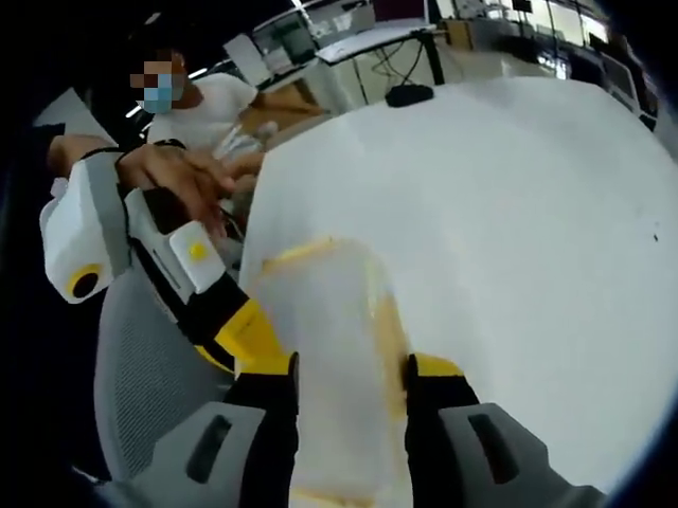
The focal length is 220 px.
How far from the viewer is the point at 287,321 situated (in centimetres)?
22.4

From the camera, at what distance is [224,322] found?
0.321ft

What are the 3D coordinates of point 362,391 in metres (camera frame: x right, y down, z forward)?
(0.012, 0.111, 0.163)

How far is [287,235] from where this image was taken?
0.951ft

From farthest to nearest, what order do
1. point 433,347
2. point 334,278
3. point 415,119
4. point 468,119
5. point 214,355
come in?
point 415,119, point 468,119, point 334,278, point 433,347, point 214,355

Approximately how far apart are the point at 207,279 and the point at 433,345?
0.536ft

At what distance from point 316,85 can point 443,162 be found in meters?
1.828

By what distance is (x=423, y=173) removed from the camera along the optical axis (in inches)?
9.87

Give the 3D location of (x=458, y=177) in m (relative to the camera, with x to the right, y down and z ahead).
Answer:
(0.128, -0.094, 0.228)

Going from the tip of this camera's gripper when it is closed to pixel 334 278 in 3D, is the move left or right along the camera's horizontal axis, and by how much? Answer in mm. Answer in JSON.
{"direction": "left", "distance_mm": 26}

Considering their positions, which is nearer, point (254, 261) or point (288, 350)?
point (288, 350)

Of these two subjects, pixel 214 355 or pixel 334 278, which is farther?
pixel 334 278

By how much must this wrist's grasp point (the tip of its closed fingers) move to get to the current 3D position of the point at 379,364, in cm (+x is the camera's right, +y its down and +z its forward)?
(1.5, 3.3, 4.2)

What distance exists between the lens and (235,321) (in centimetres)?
9.6

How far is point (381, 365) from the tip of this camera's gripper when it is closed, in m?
0.053

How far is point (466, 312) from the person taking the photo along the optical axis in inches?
6.37

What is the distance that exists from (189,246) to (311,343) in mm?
152

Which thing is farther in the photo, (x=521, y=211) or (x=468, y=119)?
(x=468, y=119)

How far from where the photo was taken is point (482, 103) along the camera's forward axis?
0.286 meters

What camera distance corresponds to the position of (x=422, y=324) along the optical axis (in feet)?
0.568

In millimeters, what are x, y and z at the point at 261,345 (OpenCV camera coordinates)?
(-44, 44, 101)

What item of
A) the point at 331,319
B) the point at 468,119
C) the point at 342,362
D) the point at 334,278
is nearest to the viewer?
the point at 342,362

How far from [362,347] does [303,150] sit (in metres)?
0.373

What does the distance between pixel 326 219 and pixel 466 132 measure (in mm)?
243

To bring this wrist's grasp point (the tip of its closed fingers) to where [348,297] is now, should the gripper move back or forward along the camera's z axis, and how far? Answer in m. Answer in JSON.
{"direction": "forward", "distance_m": 0.084}

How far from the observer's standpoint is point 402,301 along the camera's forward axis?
190mm

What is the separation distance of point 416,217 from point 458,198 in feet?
0.171
